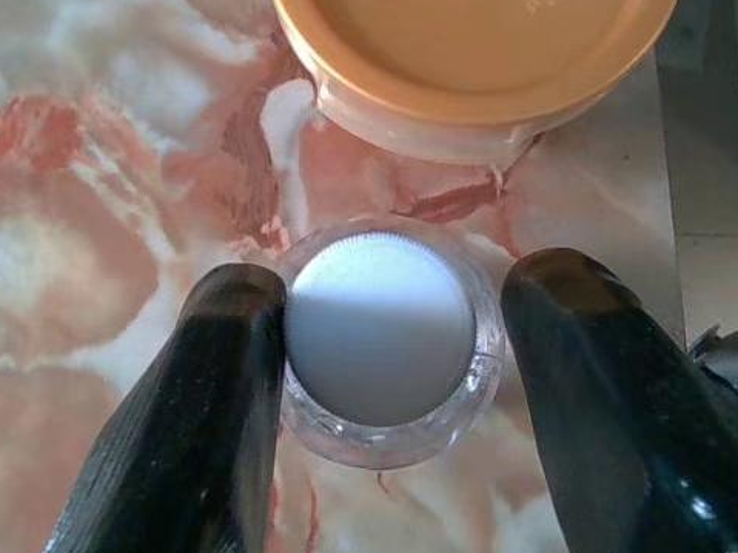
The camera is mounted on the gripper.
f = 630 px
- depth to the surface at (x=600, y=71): 0.177 metres
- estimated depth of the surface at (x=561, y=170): 0.230 metres
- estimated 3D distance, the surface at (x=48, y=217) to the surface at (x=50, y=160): 0.022 metres
